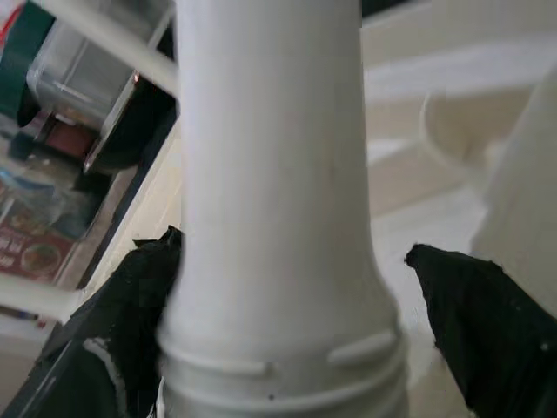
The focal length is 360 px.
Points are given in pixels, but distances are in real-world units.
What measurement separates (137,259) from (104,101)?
0.689 metres

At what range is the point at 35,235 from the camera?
0.940 metres

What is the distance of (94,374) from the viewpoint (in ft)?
0.184

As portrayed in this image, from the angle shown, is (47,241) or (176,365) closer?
(176,365)

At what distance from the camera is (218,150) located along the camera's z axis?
0.198 feet

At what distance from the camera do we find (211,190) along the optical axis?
0.203ft

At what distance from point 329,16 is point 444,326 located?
73 millimetres

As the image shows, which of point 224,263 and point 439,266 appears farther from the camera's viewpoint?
point 439,266

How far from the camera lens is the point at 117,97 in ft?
2.112

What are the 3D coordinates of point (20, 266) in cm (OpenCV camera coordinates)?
(-69.4, 14.7, 94.0)

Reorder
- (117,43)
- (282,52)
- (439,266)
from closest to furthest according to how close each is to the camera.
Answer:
(282,52) < (439,266) < (117,43)

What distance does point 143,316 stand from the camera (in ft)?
0.213

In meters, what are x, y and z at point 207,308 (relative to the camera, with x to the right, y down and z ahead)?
(-0.013, 0.017, 0.063)

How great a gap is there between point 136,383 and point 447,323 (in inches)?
2.68

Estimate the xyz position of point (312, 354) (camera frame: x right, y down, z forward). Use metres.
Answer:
(0.005, 0.023, 0.056)

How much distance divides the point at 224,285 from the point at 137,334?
0.059ft

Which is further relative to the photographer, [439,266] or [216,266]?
[439,266]

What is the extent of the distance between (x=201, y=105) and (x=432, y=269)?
6.8 centimetres

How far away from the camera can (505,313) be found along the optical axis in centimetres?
6.6

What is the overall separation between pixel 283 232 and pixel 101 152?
74.7cm

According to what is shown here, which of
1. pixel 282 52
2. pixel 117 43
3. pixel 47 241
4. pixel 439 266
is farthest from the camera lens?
pixel 47 241

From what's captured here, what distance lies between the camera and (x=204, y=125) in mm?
62

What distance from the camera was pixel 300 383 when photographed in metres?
0.055
